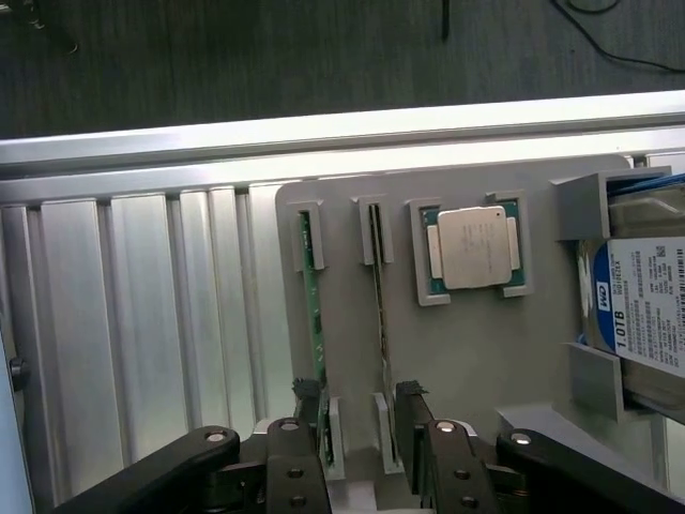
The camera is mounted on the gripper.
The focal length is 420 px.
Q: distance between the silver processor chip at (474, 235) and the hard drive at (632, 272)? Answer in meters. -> 0.075 m
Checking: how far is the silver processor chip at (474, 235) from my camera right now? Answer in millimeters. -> 227 mm
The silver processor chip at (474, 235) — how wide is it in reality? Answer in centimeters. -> 3.8 cm
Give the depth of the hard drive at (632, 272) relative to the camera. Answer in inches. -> 7.7 in
